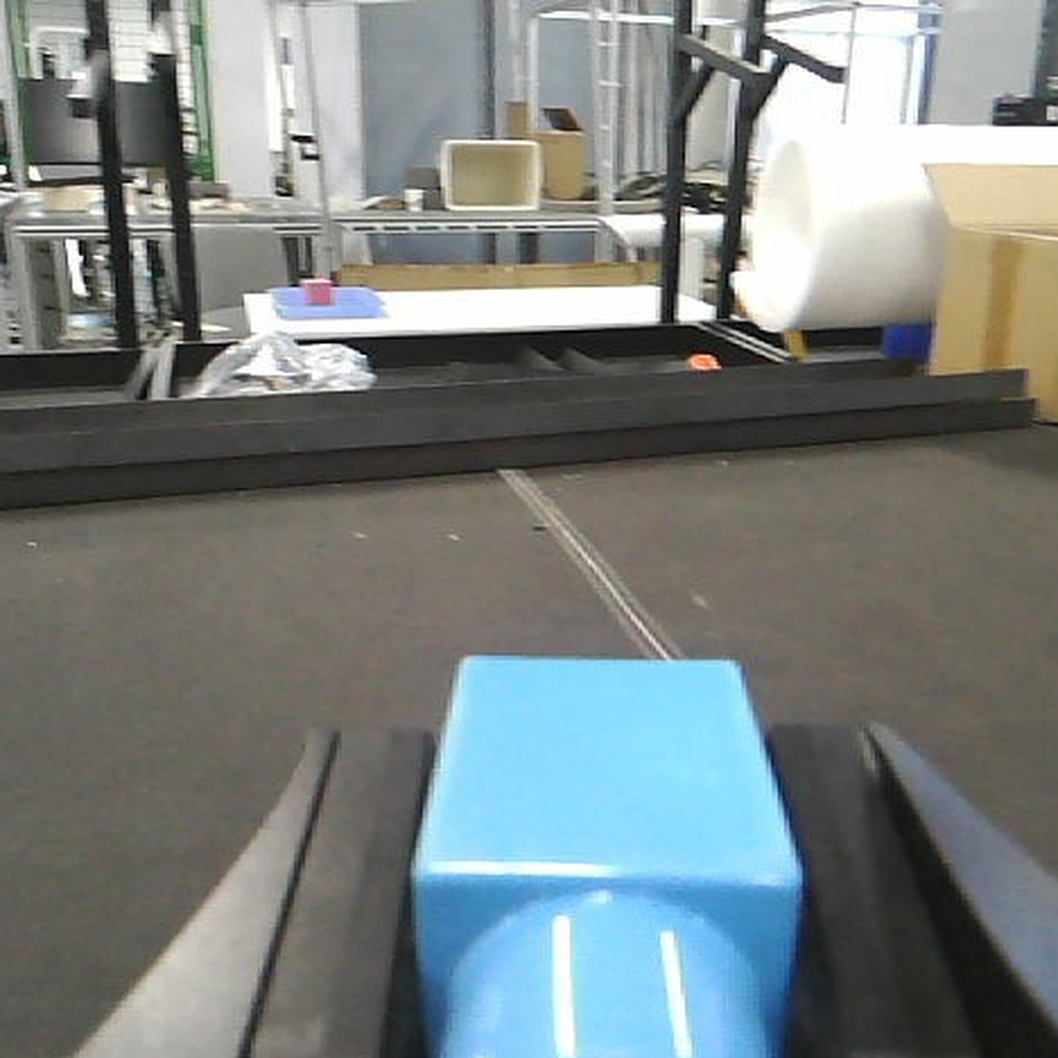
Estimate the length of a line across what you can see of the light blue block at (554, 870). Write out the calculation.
Physical size ≈ 3.0 cm
Endpoints: (414, 870), (803, 870)
Apparent size = 803 − 414 = 389 px
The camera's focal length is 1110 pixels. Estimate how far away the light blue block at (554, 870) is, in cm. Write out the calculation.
Depth = focal length × physical size ÷ apparent size = 1110 × 3.0 ÷ 389 = 8.6 cm
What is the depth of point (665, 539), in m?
1.059
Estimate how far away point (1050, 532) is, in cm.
107.0
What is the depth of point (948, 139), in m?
1.677
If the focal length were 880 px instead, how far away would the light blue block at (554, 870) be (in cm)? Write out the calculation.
Depth = focal length × physical size ÷ apparent size = 880 × 3.0 ÷ 389 = 6.8 cm
